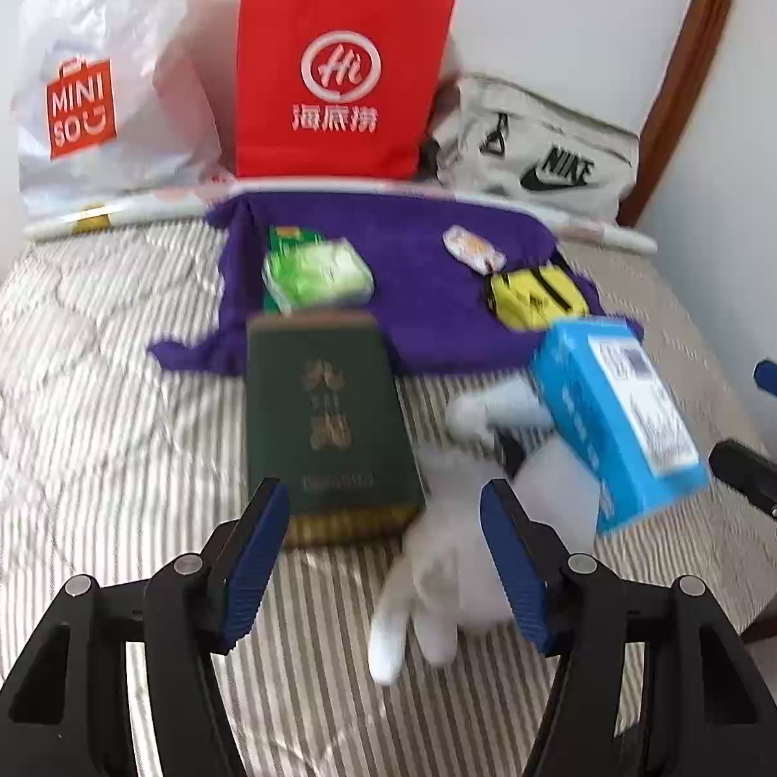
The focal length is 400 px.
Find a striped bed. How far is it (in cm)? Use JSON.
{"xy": [68, 389], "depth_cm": 22.8}
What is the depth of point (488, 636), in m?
0.191
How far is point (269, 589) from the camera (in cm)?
18.8
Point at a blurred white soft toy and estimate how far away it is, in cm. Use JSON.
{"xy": [444, 583], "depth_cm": 15.4}
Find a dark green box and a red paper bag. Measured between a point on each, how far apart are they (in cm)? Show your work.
Dark green box: at (327, 415), depth ≈ 18.7 cm
Red paper bag: at (337, 78), depth ≈ 33.6 cm
Offset in the image plane ≈ 34.8 cm
Depth offset = 33.6 - 18.7 = 14.9 cm
Straight-line distance = sqrt(offset in the image plane^2 + depth offset^2) = sqrt(34.8^2 + 14.9^2) = 37.9 cm
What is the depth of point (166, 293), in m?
0.302
